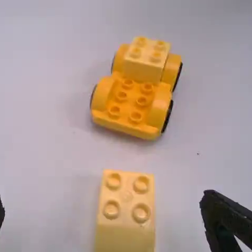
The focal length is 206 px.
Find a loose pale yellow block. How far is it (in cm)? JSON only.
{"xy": [126, 231], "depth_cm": 10.7}
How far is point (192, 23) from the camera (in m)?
0.261
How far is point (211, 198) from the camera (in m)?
0.086
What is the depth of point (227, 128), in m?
0.168
